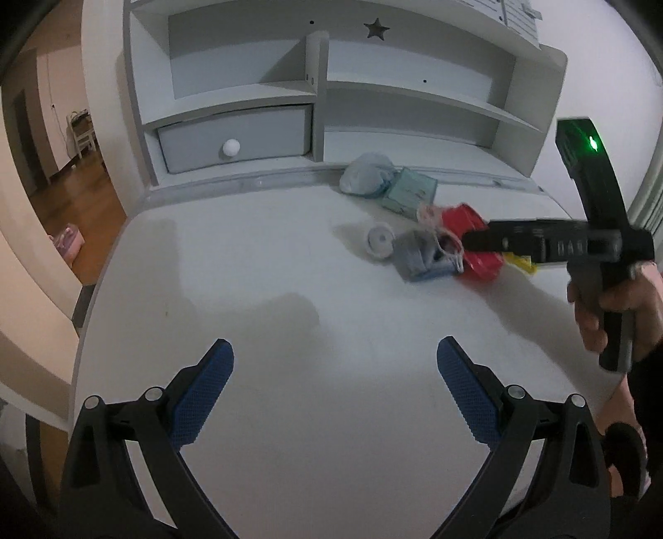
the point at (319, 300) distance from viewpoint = 8 inches
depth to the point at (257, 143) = 13 inches
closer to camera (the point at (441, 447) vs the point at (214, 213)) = the point at (441, 447)
